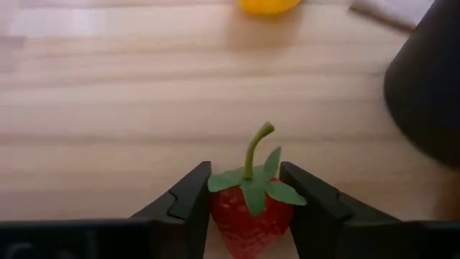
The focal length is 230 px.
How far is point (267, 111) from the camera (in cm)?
12.8
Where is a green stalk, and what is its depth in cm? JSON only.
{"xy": [267, 129], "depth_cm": 9.5}
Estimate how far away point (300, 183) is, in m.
0.084
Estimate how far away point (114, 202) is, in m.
0.110
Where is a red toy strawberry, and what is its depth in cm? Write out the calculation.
Position in the image: (253, 200)
Edges: (233, 170), (287, 227)
Span in pixels = sqrt((287 - 233)^2 + (227 - 170)^2) = 79 px
Physical span ≈ 2.9 cm
Depth = focal length * physical span / span in pixels = 230 * 2.9 / 79 = 8.4 cm
